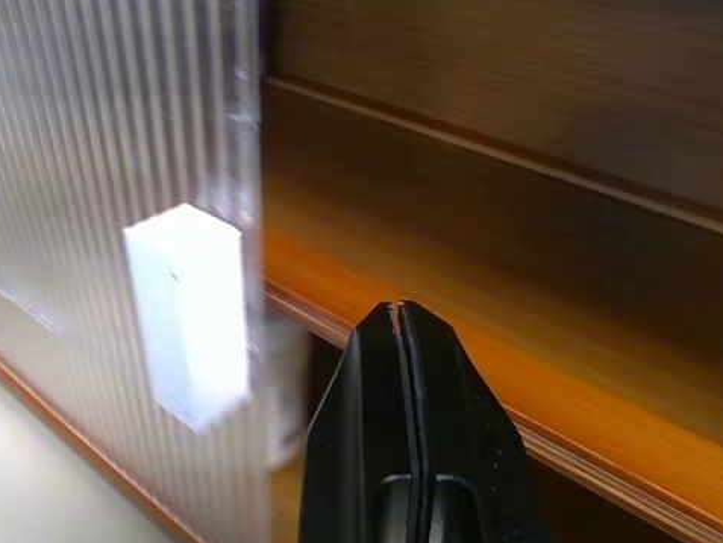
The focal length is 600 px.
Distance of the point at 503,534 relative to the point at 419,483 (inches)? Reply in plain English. From the point at 419,483 to the point at 503,534 it is 0.4 in.
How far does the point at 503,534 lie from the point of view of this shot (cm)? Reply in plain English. Measured from the camera, the point at 503,534 is 6.6 cm away.
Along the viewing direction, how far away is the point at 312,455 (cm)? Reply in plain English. Seen from the camera, the point at 312,455 lies at a depth of 7.5 cm.
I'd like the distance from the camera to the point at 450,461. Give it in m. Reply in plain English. In camera coordinates, the point at 450,461 has a depth of 0.072 m.
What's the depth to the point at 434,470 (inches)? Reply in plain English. Seen from the camera, the point at 434,470 lies at a depth of 2.8 in.
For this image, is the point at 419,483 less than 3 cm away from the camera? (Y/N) N
